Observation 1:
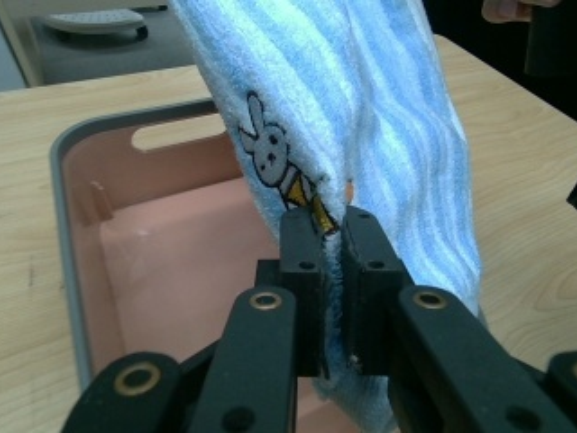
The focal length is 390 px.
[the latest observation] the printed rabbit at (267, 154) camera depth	111 millimeters.
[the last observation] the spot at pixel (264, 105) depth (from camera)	103 millimeters.
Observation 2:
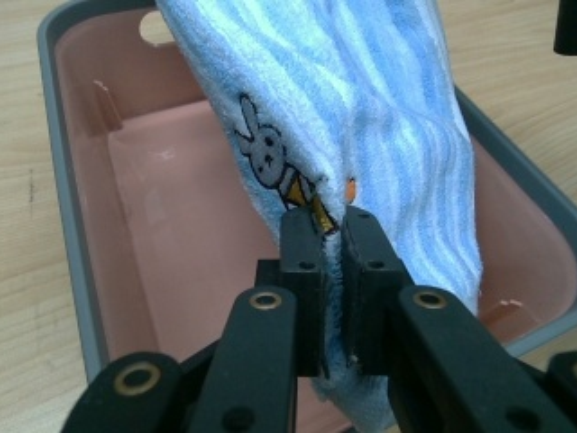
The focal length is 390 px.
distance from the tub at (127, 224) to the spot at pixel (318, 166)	182 millimeters.
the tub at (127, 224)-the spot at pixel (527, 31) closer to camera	The tub at (127, 224).
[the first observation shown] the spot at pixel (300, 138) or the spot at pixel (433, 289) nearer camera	The spot at pixel (433, 289).
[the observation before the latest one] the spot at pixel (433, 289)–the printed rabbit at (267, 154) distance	59 millimeters.
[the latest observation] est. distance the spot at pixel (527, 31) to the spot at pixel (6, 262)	509 millimeters.
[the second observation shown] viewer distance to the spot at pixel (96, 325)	129 millimeters.
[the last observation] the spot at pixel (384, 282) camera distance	79 millimeters.
